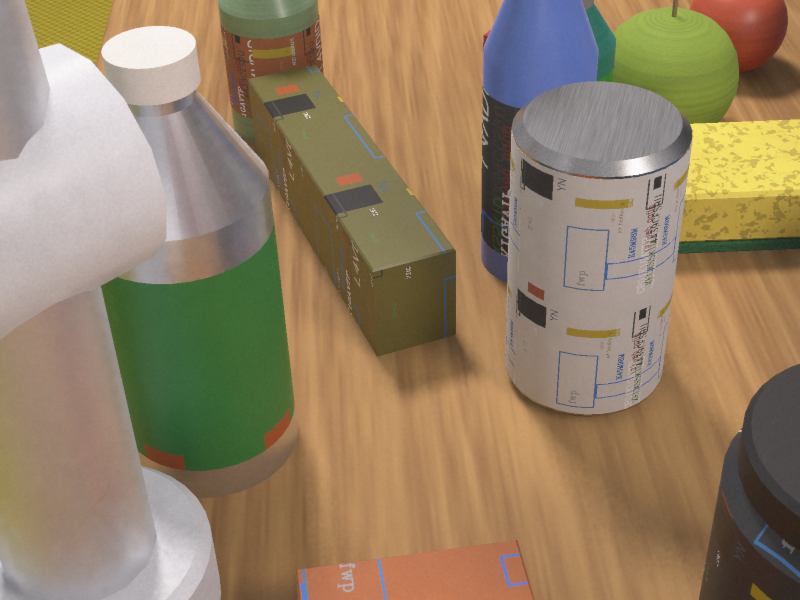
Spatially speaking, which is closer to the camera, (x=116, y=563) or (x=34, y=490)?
(x=34, y=490)

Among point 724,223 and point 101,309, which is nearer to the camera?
point 101,309

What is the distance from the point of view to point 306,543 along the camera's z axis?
0.46 meters

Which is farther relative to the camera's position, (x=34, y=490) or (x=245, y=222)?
(x=245, y=222)

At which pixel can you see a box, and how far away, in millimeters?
(355, 211), 551 millimeters

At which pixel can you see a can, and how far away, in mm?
[593, 244], 455 mm

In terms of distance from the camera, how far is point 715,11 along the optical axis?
2.311 feet

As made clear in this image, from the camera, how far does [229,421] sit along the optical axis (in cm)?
46.2

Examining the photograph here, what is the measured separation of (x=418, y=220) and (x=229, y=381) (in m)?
0.13

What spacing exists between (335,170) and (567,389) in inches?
6.15

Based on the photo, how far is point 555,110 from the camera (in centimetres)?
46.6

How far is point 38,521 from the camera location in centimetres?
37.6

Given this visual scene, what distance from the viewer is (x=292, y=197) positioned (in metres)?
0.62

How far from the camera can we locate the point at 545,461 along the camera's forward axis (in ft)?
1.62

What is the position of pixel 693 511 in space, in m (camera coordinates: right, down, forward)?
(0.110, 0.079, 0.470)

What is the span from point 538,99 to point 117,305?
0.569 ft

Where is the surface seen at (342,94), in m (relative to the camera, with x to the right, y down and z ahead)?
(-0.034, -0.120, 0.732)

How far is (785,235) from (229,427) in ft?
0.94

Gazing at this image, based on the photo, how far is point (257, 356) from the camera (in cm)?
45.5
